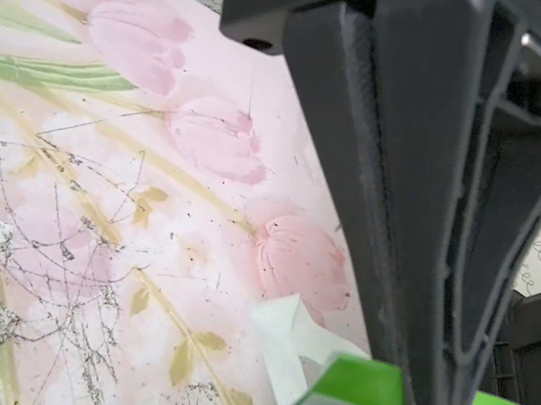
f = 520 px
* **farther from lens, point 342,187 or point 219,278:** point 219,278
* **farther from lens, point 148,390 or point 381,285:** point 148,390
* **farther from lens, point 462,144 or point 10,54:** point 10,54
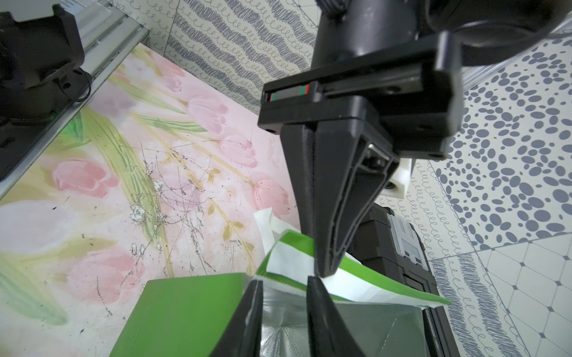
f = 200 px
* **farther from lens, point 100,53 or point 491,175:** point 491,175
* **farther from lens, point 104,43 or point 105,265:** point 104,43
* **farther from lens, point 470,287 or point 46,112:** point 470,287
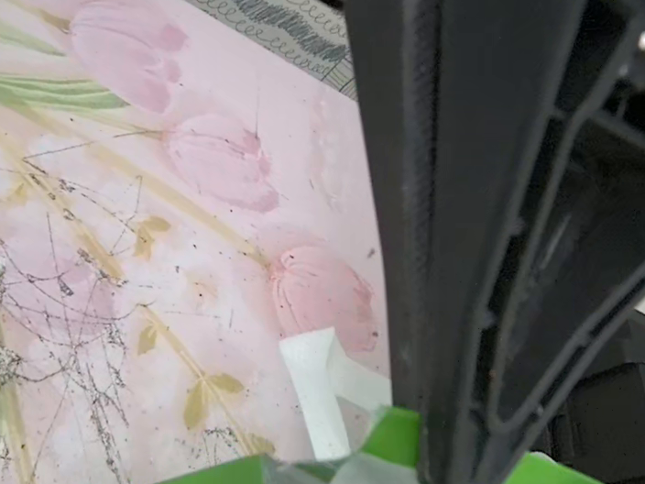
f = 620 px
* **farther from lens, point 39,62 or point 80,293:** point 39,62
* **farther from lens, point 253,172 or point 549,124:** point 253,172
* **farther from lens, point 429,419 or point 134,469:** point 134,469
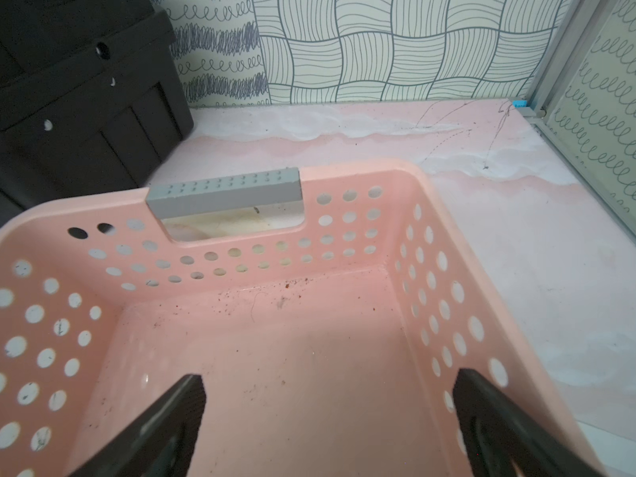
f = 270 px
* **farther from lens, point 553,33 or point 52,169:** point 553,33
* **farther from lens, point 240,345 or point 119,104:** point 119,104
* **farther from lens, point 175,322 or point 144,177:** point 144,177
